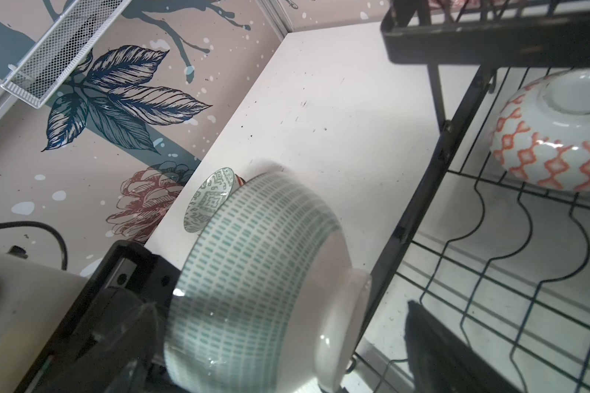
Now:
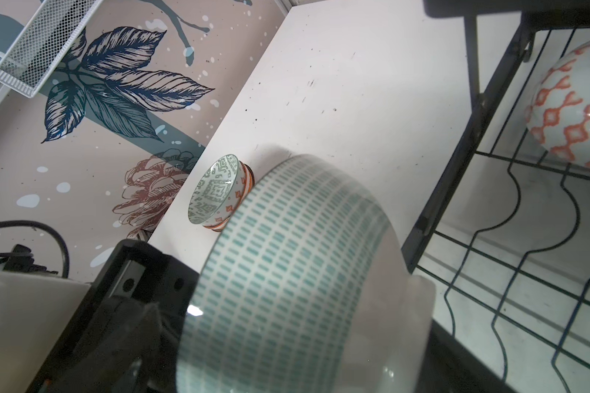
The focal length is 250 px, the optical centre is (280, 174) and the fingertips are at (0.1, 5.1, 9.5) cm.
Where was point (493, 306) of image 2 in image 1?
[462, 308]
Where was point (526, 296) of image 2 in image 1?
[491, 300]
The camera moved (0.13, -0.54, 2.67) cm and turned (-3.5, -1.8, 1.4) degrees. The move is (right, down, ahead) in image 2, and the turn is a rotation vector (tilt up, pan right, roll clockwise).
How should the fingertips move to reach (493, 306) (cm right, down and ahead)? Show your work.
In image 1: (462, 308)
Lens distortion: small
With the camera's turn undone = (462, 308) rotated by (3.5, 1.8, -1.4) degrees = (472, 287)
Disparity in x = 472 - 493 = -21 px
Pixels from centre = 472 - 280 = 192 px
Depth = (focal length · move right - pixels from centre · move ahead) / disparity = (250 · 0.13 - 192 · 2.67) / (-21) = (32.5 - 512.64) / (-21) = -480.14 / (-21) = 22.9 cm
Right of the camera ≈ 19.6 cm
Down from the camera ≈ 11.4 cm
Offset = (right, down, depth) - fingertips = (19.6, 11.4, 22.9) - (0.1, 5.1, 9.5) = (19.5, 6.3, 13.4) cm
Between the fingers? no
